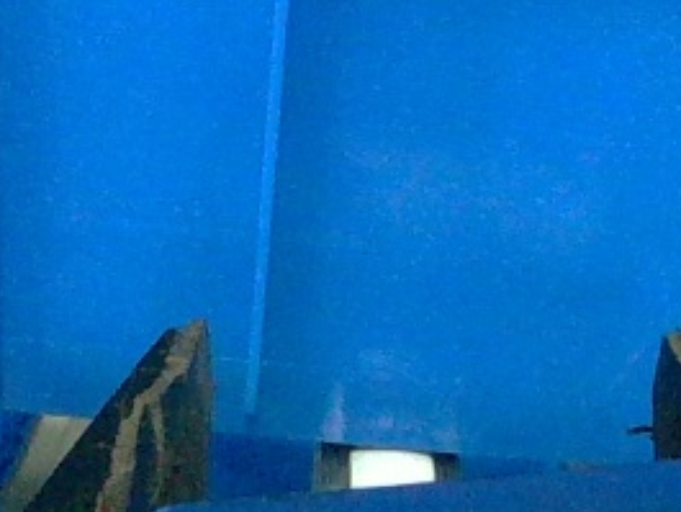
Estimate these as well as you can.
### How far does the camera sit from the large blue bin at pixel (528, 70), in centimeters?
22.1 centimeters

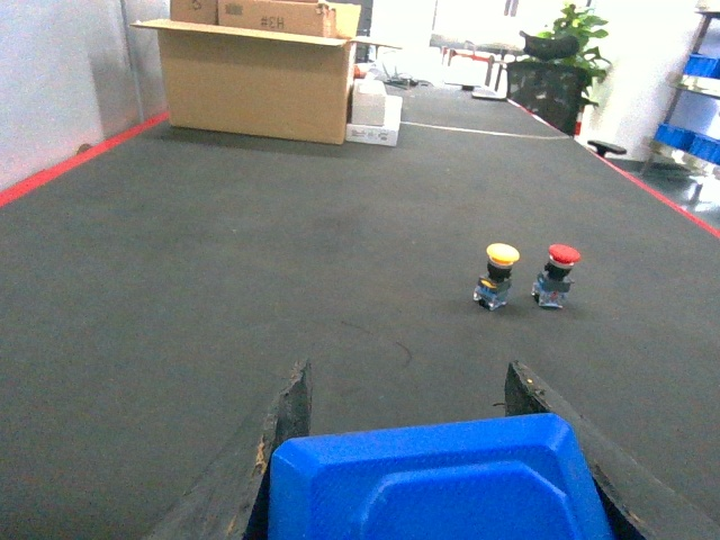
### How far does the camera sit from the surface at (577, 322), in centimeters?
57.9 centimeters

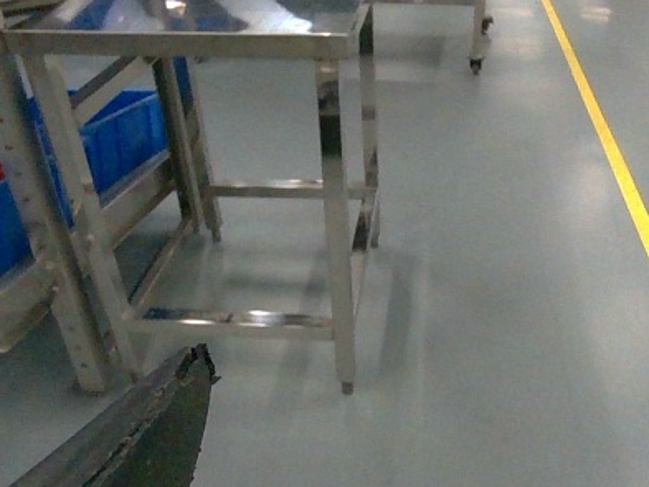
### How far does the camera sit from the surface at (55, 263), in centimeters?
130.9 centimeters

